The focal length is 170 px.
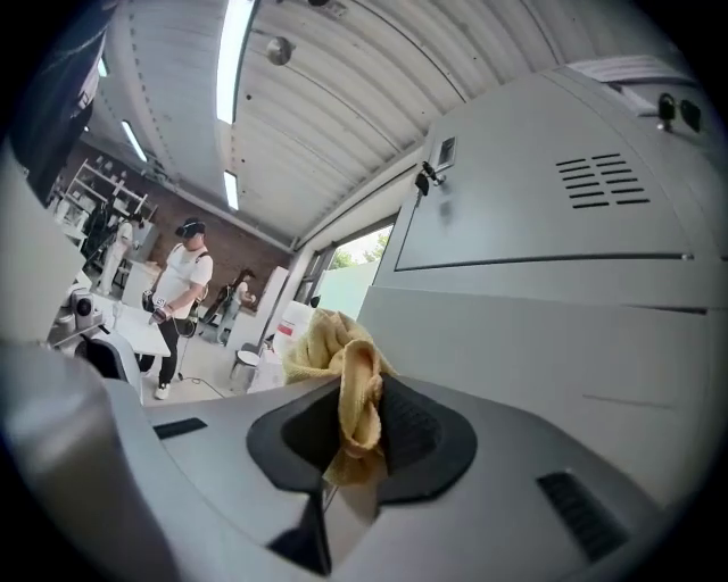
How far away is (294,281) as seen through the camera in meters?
3.63

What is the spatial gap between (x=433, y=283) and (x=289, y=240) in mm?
4921

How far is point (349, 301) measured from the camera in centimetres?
187.8

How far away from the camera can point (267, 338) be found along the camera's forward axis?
10.458ft

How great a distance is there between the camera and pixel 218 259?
139.17 inches

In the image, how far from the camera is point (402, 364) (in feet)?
0.43

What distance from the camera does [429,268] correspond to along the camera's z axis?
16.7cm

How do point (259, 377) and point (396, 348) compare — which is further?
point (259, 377)

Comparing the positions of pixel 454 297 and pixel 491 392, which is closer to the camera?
pixel 491 392

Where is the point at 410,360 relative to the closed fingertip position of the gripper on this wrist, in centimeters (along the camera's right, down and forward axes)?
(4.2, 0.4, 2.2)

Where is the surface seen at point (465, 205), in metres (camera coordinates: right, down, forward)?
(0.107, -0.090, 0.158)

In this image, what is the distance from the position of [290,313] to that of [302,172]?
76.56 inches

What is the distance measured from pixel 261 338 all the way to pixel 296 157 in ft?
10.96

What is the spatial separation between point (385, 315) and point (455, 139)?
0.32 m

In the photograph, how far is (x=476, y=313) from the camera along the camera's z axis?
10.8 cm

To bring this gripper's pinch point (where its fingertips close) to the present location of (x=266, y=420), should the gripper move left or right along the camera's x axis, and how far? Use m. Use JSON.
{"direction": "left", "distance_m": 0.028}

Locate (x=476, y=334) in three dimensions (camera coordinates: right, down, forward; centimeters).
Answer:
(7.4, 3.1, 10.2)

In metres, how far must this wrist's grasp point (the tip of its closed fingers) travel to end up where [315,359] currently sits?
0.03

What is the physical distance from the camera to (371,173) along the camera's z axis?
1.76 metres

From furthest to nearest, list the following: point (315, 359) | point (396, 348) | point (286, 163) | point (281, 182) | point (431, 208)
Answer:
point (281, 182)
point (286, 163)
point (431, 208)
point (396, 348)
point (315, 359)

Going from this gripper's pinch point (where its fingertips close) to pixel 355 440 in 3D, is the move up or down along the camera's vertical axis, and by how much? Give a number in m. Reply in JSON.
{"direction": "down", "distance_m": 0.030}

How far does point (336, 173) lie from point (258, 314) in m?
2.99

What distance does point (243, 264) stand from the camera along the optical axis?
12.777 ft

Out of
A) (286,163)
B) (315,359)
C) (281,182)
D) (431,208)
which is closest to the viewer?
(315,359)

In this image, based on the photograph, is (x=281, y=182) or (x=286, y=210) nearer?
(x=281, y=182)

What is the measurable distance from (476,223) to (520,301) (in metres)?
0.09

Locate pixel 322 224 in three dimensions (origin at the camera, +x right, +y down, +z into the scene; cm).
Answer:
(-75.8, -113.4, 284.7)
